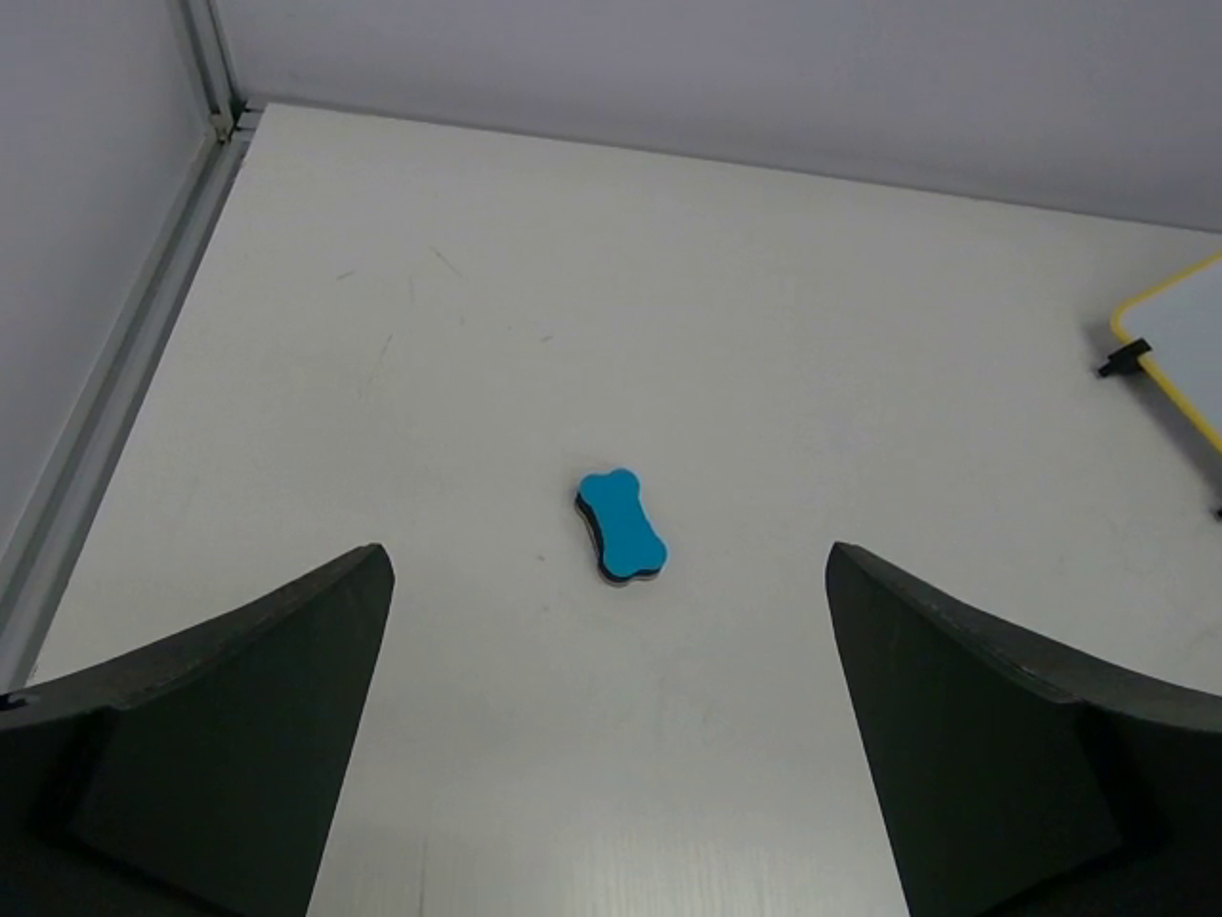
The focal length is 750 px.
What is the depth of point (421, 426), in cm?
49.3
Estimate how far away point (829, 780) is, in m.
0.42
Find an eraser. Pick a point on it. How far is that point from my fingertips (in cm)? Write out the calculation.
Where the fingertips would meet: pixel (606, 557), depth ≈ 14.9 cm
Eraser: pixel (621, 526), depth ≈ 46.0 cm
Forward = object depth - fingertip depth = 46.0 - 14.9 = 31.1 cm
Right of the fingertips ≈ 0.6 cm
Down from the fingertips ≈ 1.7 cm
Distance = √(forward² + right² + down²) = √(31.1² + 0.6² + 1.7²) = 31.2 cm
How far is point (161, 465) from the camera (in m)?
0.45
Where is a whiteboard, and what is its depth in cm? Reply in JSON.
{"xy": [1188, 360], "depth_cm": 60.1}
